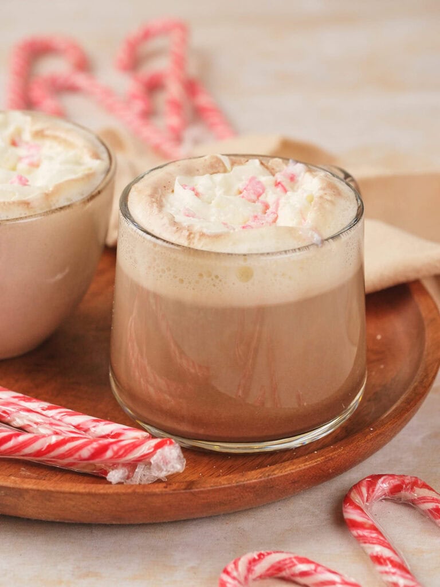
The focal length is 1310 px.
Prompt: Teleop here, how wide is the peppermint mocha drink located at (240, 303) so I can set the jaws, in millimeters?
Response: 81 millimeters

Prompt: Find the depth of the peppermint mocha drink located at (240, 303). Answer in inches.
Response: 16.4 inches or so.

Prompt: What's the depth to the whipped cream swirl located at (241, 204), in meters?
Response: Looks like 0.440 meters.

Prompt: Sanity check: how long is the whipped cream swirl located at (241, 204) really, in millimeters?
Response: 76 millimeters end to end.

